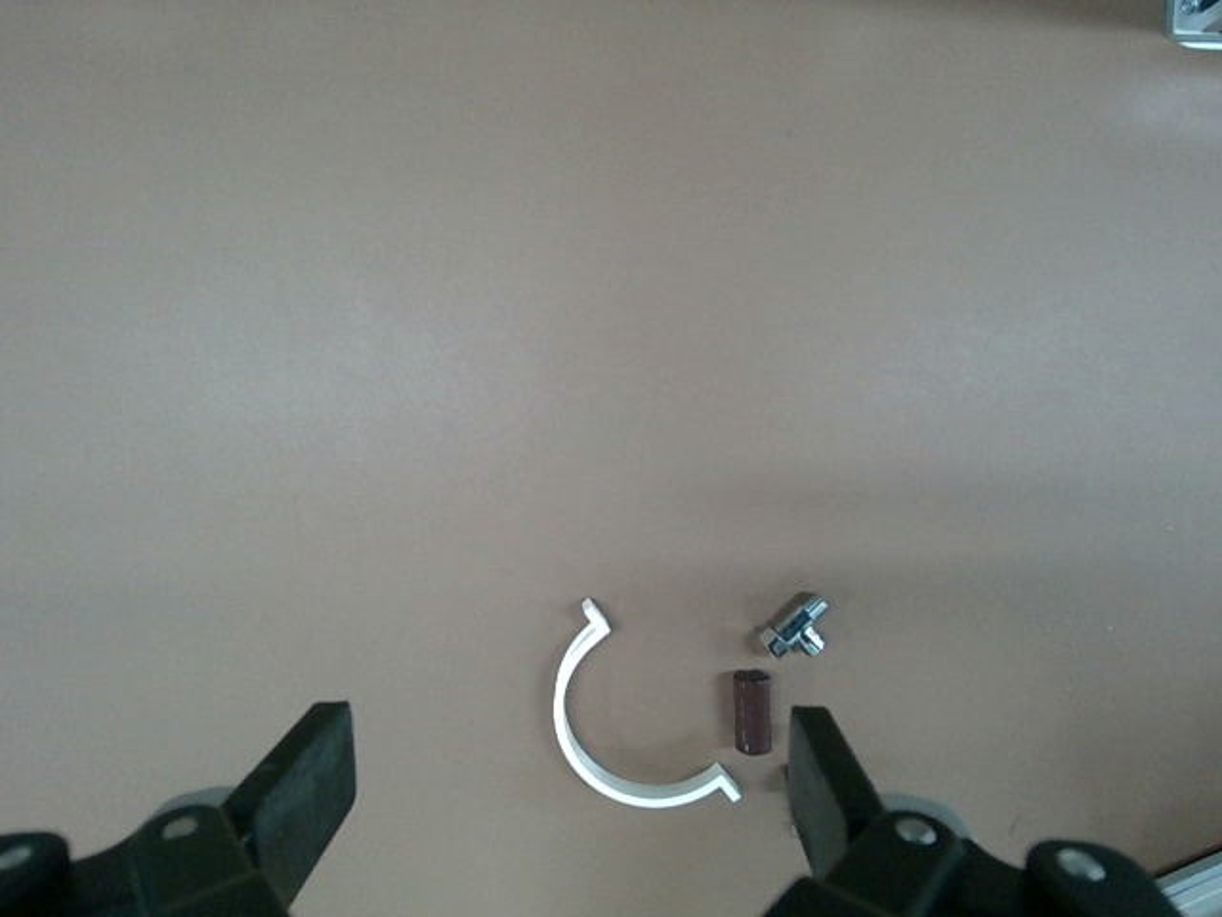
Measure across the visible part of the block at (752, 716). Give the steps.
True span ≈ 6.7 cm
Edges: (752, 669), (752, 755)
Apparent span = 755 - 669 = 86 px
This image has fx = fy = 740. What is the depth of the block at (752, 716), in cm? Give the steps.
Depth = focal length * true span / apparent span = 740 * 6.7 / 86 = 57.7 cm
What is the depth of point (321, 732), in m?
0.14
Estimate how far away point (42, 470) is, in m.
0.58
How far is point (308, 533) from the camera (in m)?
0.59
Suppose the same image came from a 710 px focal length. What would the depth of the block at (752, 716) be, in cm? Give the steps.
Depth = focal length * true span / apparent span = 710 * 6.7 / 86 = 55.3 cm
